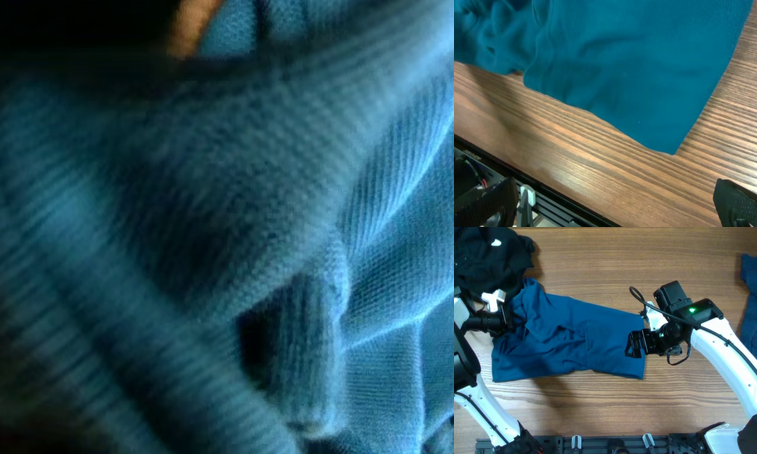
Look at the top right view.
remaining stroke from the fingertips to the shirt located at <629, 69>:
13.6 centimetres
